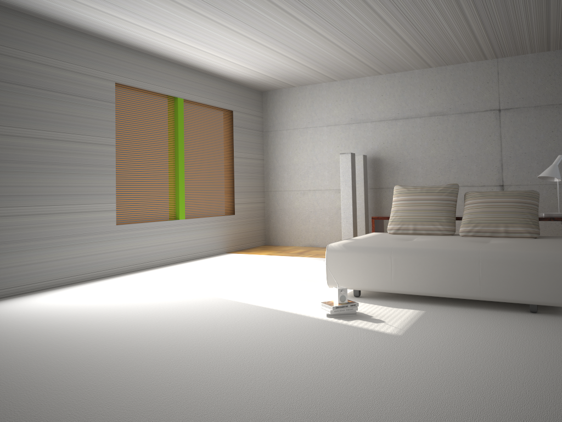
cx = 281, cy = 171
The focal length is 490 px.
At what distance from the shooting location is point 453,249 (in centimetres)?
434

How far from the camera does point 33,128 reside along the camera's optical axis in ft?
18.1

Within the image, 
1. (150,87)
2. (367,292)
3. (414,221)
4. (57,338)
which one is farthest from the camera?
(150,87)

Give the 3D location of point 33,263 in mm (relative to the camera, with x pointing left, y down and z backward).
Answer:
(2781, 1024, -5445)

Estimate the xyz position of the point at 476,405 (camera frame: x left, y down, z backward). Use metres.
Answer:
(-0.95, 1.13, -2.35)

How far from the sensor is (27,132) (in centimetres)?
544

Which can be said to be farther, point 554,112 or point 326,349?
point 554,112

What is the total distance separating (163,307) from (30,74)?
310 centimetres

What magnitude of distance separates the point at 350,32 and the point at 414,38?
0.97 meters

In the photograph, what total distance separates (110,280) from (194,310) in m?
2.17

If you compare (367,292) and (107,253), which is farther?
(107,253)

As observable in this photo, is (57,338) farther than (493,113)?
No

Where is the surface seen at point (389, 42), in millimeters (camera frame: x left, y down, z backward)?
(-1530, -1835, -6849)

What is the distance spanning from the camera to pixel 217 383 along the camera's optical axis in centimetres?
270

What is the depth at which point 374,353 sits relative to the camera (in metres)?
3.13

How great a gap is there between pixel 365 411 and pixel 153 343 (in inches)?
68.3

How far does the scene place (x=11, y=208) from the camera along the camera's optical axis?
5.26m

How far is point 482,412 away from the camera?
7.45 ft

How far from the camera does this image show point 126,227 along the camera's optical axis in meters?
6.66

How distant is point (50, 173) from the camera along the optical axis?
5676 millimetres

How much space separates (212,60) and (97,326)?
4746 mm

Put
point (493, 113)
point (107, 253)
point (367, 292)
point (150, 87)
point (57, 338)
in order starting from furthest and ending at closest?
point (493, 113)
point (150, 87)
point (107, 253)
point (367, 292)
point (57, 338)

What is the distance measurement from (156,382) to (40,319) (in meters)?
2.03
